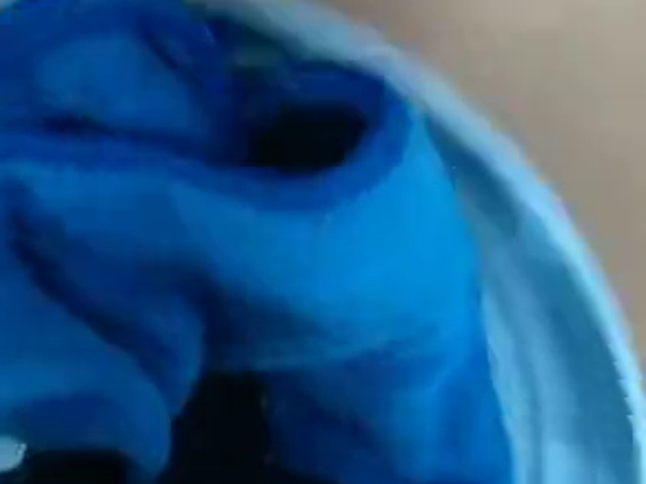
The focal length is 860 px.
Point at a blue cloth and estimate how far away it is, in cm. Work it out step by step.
Pixel: (125, 198)
Edges: (128, 456), (235, 29)
Span in pixels = √((235 - 128)² + (456 - 29)²) = 440 px
Physical span ≈ 7.0 cm
Distance = focal length × physical span / span in pixels = 860 × 7.0 / 440 = 13.7 cm
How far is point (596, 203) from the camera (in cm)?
16.4
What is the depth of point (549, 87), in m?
0.161
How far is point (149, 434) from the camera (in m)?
0.122
